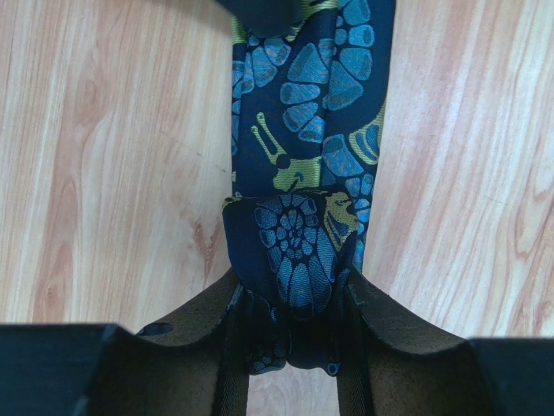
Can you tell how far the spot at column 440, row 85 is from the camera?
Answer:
Roughly 145 mm from the viewpoint.
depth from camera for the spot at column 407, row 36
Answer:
The depth is 144 mm.
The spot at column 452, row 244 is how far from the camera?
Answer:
Around 151 mm.
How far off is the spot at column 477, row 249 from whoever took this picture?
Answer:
Approximately 150 mm.
